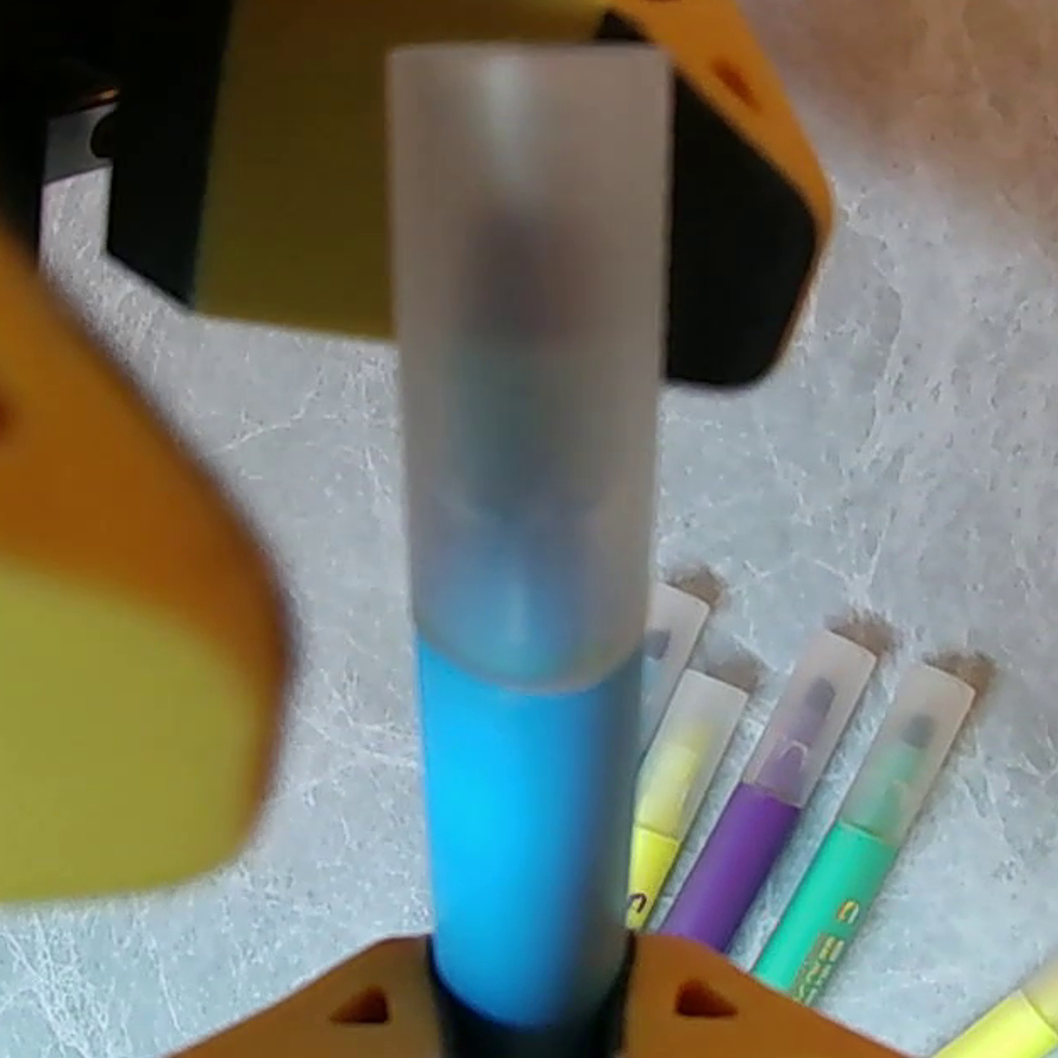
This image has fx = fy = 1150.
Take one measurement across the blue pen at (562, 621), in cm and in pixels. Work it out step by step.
True size ≈ 1.3 cm
Edges: (415, 621), (644, 621)
Size in pixels = 644 - 415 = 229 px
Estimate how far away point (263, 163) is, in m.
0.099
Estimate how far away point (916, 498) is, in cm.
23.8
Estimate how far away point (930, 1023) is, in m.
0.188
